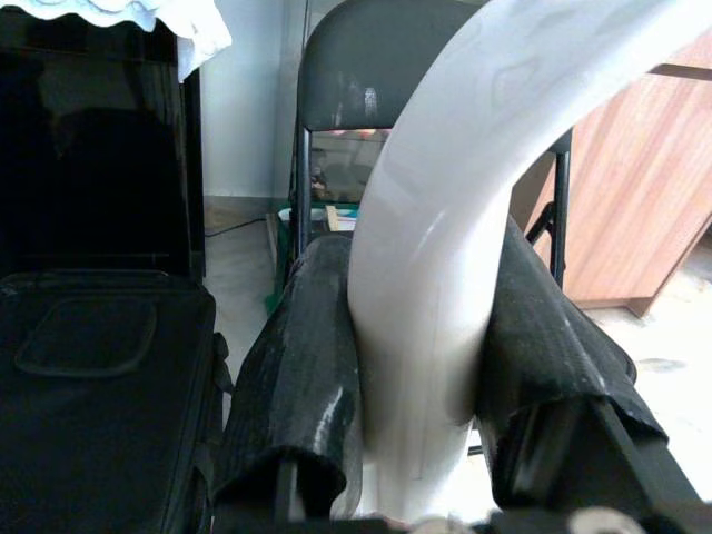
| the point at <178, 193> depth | 82 centimeters |
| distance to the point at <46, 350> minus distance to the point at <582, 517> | 54 centimeters |
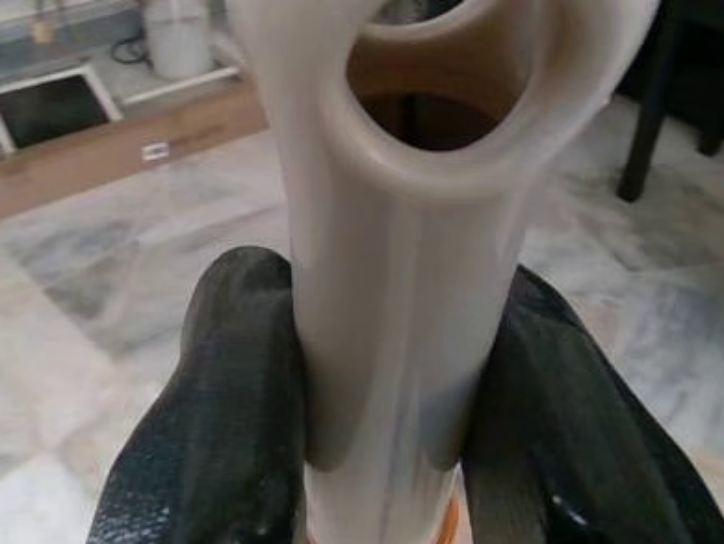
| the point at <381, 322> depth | 7 centimeters |
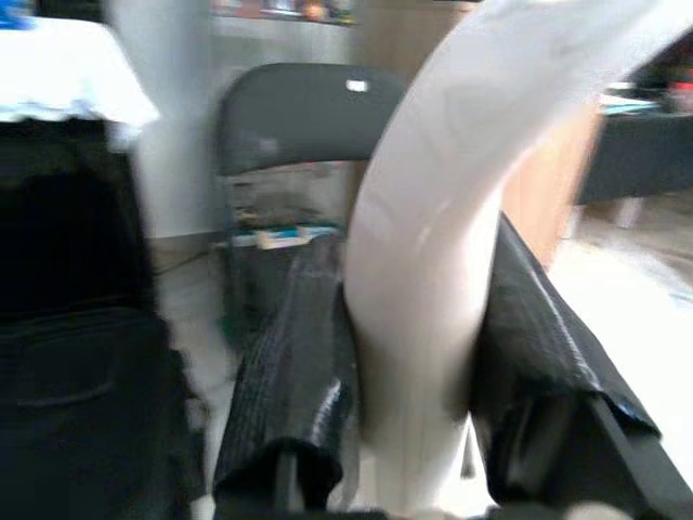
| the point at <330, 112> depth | 80 centimeters |
